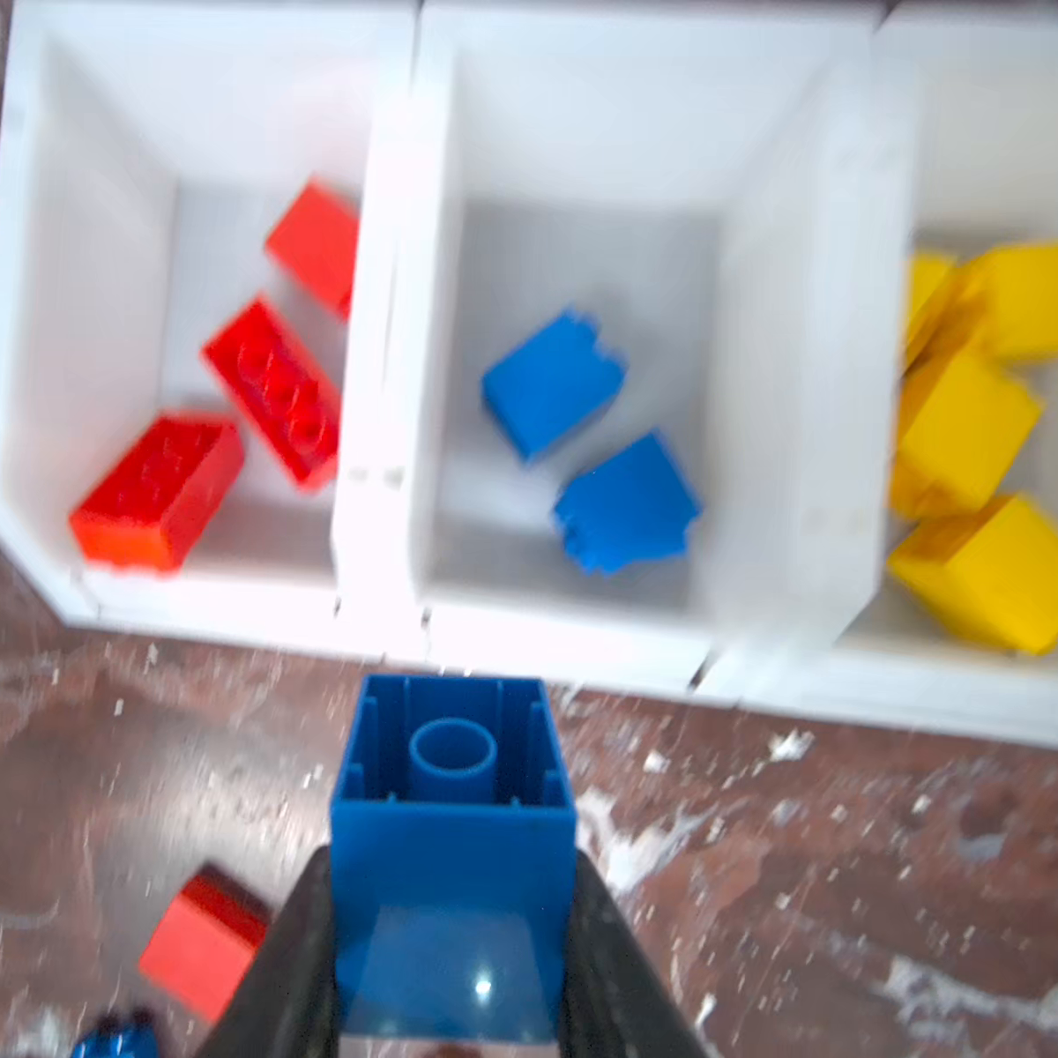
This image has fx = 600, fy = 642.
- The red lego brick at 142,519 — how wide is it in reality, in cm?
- Something like 3.9 centimetres.
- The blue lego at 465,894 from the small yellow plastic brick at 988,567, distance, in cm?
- 21.0 centimetres or so.
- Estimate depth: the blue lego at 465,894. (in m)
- It's about 0.078 metres away.
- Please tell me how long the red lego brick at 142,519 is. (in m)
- 0.065 metres or so.
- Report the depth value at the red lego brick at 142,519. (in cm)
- Looks like 19.2 centimetres.
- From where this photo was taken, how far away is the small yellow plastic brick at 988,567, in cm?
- About 19.2 centimetres from the camera.
